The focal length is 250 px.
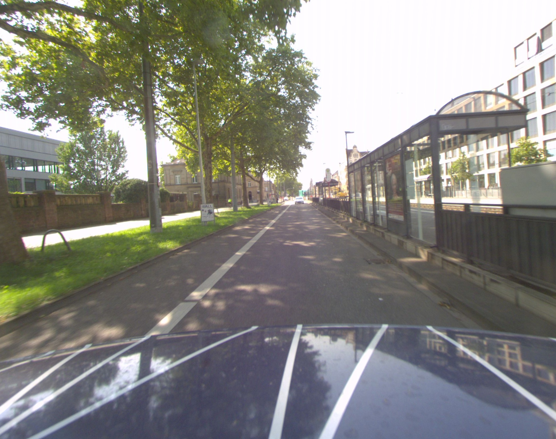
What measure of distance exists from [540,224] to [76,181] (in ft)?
150

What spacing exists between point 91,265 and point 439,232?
7953 mm

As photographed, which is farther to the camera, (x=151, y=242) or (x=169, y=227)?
(x=169, y=227)

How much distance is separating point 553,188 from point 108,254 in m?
9.33

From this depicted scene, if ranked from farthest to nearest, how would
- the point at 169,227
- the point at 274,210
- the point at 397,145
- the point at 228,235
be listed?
1. the point at 274,210
2. the point at 169,227
3. the point at 228,235
4. the point at 397,145

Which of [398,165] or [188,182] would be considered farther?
[188,182]

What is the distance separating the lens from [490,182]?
4341 cm

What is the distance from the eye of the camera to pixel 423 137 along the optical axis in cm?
465

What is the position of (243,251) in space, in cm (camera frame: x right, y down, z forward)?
(-101, 98, 801)

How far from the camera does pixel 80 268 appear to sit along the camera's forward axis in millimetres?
6683

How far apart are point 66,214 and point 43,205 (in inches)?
61.5

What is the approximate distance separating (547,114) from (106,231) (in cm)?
5262

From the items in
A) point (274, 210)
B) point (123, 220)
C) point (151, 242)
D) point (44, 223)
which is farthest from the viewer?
point (274, 210)

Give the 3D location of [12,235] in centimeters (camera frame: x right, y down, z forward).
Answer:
(-597, 32, 638)

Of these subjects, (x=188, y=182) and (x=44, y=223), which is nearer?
(x=44, y=223)

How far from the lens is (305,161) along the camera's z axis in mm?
43133

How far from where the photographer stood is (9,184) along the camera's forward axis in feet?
156

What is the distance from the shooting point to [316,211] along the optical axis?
82.3ft

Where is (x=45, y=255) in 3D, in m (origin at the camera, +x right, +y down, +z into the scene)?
(-7.14, 1.09, 8.68)

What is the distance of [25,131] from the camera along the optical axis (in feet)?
40.6

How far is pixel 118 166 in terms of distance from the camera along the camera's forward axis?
1500 inches

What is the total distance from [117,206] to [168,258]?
1924cm

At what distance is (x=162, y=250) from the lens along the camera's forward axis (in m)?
8.15
